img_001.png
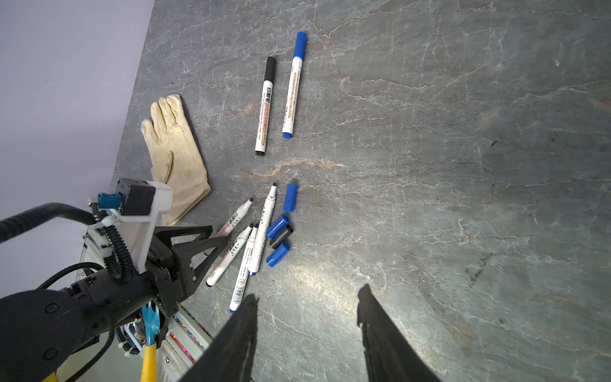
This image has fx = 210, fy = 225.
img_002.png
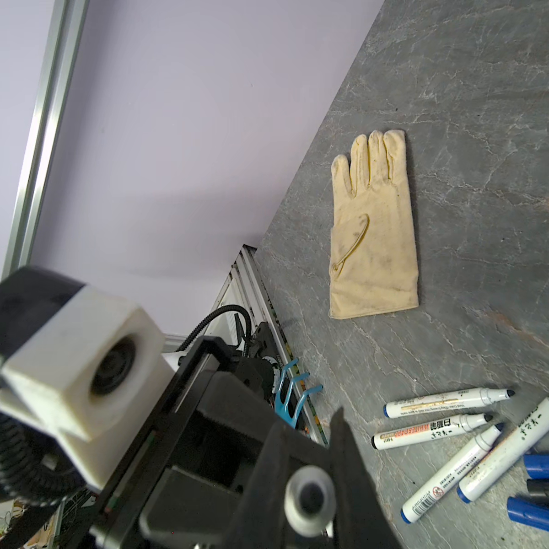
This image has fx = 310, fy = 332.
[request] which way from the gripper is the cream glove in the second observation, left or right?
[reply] right
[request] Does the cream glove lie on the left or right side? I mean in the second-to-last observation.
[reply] left
